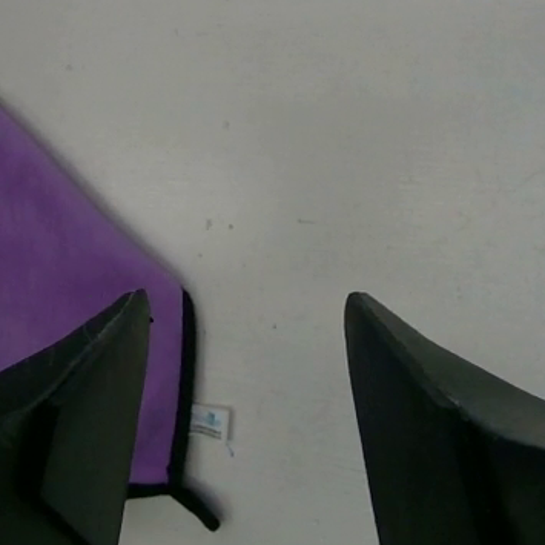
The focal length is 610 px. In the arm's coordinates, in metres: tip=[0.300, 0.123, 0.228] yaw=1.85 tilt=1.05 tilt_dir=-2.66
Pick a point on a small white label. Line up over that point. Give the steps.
Small white label: at (211, 419)
Spot straight below the gripper: (372, 312)
Error right in the image ≈ -0.100 m
Error up in the image ≈ -0.066 m
Image right, in the arm's axes = (cos(yaw), sin(yaw)) = (cos(1.85), sin(1.85)) = (-0.276, 0.961)
Image up, in the arm's axes = (-sin(yaw), cos(yaw)) = (-0.961, -0.276)
Move = error right × image right + error up × image up = -0.100 × (-0.276, 0.961) + (-0.066) × (-0.961, -0.276) = (0.091, -0.078) m
Goal = tip + move = (0.300, 0.123) + (0.091, -0.078) = (0.391, 0.045) m
Length of the move = √(0.091² + (-0.078)²) = 0.120 m
Lined up before moving (within 0.02 m)? 0.120 ≥ 0.02, so no
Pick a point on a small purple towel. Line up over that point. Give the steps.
Small purple towel: at (2, 258)
Spot straight below the gripper: (372, 312)
Error right in the image ≈ -0.245 m
Error up in the image ≈ 0.036 m
Image right, in the arm's axes = (cos(yaw), sin(yaw)) = (cos(1.85), sin(1.85)) = (-0.276, 0.961)
Image up, in the arm's axes = (-sin(yaw), cos(yaw)) = (-0.961, -0.276)
Move = error right × image right + error up × image up = -0.245 × (-0.276, 0.961) + 0.036 × (-0.961, -0.276) = (0.033, -0.245) m
Goal = tip + move = (0.300, 0.123) + (0.033, -0.245) = (0.333, -0.122) m
Length of the move = √(0.033² + (-0.245)²) = 0.247 m
Lined up before moving (within 0.02 m)? 0.247 ≥ 0.02, so no
